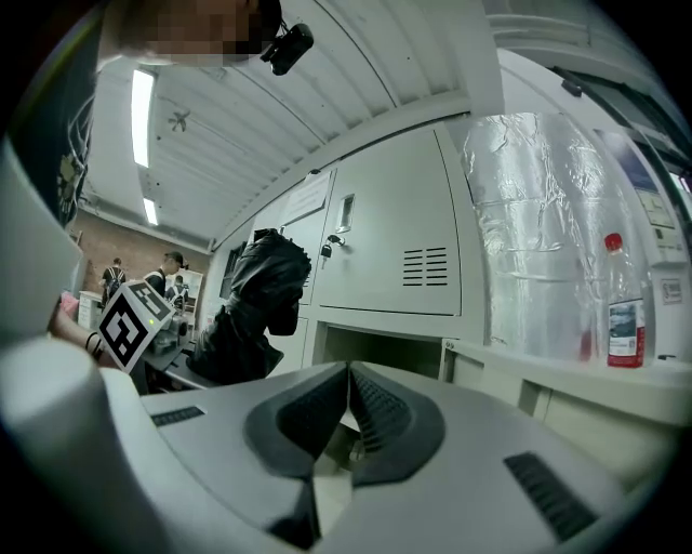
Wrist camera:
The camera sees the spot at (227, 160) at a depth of 57 inches.
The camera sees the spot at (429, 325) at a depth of 8 inches.
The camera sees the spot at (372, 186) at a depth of 14 inches.
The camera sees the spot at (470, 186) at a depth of 11 inches.
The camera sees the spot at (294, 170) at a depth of 64 inches.
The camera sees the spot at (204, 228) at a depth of 119 inches.
